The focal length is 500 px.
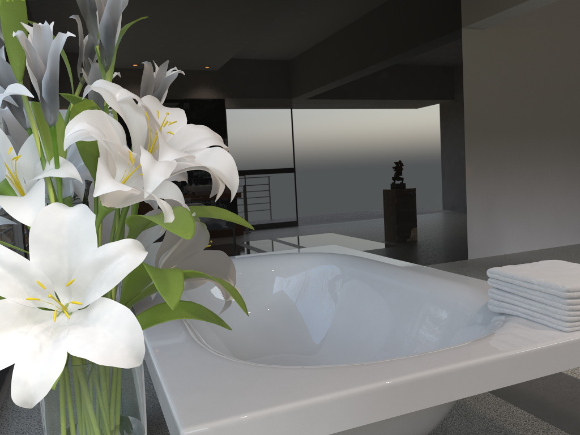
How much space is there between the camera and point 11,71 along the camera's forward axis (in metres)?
0.68

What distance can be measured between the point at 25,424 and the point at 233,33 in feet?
10.4

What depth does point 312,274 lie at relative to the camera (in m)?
2.84

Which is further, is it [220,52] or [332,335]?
[220,52]

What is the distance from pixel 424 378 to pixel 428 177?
3971 millimetres

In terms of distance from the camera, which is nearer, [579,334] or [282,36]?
[579,334]

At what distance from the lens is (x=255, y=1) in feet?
13.7

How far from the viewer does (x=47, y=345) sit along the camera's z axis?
1.72ft

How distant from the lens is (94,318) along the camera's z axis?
55 centimetres

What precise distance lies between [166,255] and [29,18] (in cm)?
351

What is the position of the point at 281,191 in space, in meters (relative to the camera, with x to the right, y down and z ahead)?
(-0.07, -0.18, 4.34)

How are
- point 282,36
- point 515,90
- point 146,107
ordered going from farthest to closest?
1. point 515,90
2. point 282,36
3. point 146,107

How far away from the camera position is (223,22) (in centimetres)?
407

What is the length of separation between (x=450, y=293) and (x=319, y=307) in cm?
94

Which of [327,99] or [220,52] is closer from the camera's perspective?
[220,52]

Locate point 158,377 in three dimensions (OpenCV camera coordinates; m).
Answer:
(-0.32, 0.40, 1.22)

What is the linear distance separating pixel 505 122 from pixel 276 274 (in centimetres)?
356

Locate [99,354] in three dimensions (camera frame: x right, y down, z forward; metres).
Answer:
(-0.20, 0.15, 0.52)

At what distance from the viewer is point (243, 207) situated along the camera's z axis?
4.21 m

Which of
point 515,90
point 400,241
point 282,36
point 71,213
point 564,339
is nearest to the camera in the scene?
point 71,213

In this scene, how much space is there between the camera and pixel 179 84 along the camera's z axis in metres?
3.97

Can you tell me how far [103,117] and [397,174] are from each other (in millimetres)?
4337

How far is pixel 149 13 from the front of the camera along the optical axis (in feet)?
12.6
